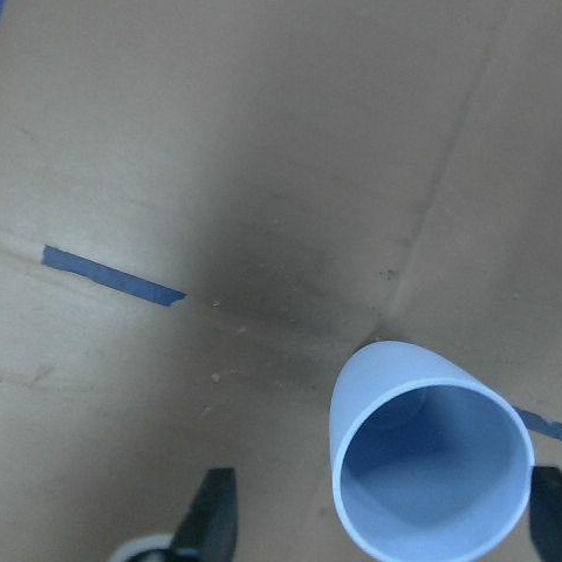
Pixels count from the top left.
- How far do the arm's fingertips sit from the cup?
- About 12.5 cm straight-line.
